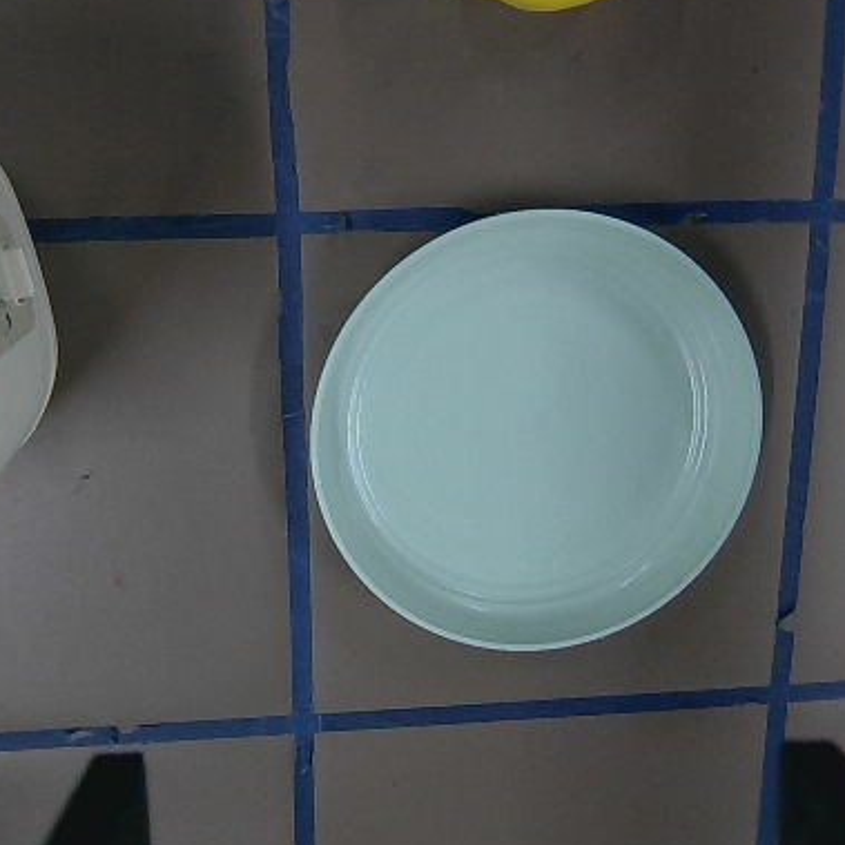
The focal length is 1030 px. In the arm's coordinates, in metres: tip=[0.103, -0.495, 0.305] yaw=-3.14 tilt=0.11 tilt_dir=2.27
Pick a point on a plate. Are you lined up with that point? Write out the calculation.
Plate: at (536, 429)
Where the gripper would land: (358, 407)
Gap right in the image ≈ 0.081 m
Gap up in the image ≈ -0.014 m
Image right, in the arm's axes = (cos(yaw), sin(yaw)) = (cos(-3.14), sin(-3.14)) = (-1.000, -0.002)
Image up, in the arm's axes = (-sin(yaw), cos(yaw)) = (0.002, -1.000)
Move = gap right × image right + gap up × image up = 0.081 × (-1.000, -0.002) + (-0.014) × (0.002, -1.000) = (-0.081, 0.014) m
Goal = tip + move = (0.103, -0.495) + (-0.081, 0.014) = (0.022, -0.481) m
Distance to move = √((-0.081)² + 0.014²) = 0.082 m
Lined up (within 0.02 m)? 0.082 ≥ 0.02, so no
